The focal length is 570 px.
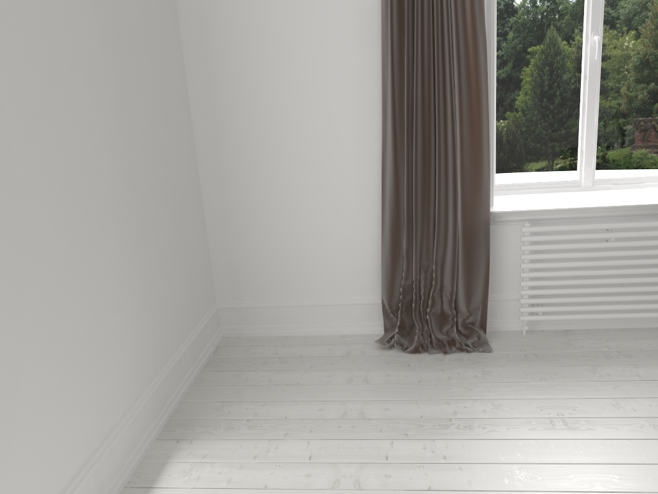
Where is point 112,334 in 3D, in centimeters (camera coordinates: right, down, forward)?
(-78, 32, 206)

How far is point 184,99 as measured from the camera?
2866mm

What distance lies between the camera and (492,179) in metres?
2.92

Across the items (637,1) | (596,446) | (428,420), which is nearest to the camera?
(596,446)

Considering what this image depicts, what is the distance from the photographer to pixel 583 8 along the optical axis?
9.70 feet

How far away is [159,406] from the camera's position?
7.89ft

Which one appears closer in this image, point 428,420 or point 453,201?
point 428,420

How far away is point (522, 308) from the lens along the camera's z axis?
2948 mm

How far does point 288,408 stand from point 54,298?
3.74 feet

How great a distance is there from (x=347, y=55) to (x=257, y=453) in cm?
187

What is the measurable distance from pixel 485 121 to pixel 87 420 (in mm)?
2097

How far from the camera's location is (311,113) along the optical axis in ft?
9.49

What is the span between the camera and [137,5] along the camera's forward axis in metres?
2.38

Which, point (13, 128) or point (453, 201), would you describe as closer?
point (13, 128)

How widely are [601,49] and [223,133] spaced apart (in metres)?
2.02

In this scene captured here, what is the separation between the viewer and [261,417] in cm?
243

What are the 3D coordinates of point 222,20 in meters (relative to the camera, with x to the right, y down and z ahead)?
(-0.53, -1.12, 2.81)

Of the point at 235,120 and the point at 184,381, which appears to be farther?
the point at 235,120

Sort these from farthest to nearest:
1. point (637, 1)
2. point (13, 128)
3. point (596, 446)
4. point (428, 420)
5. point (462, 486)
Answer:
point (637, 1) → point (428, 420) → point (596, 446) → point (462, 486) → point (13, 128)

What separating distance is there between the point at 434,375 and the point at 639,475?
3.10ft

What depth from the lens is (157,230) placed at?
249cm

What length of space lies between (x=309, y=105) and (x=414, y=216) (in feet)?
2.54

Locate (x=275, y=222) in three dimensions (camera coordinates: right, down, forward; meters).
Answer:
(-0.29, -0.13, 3.07)
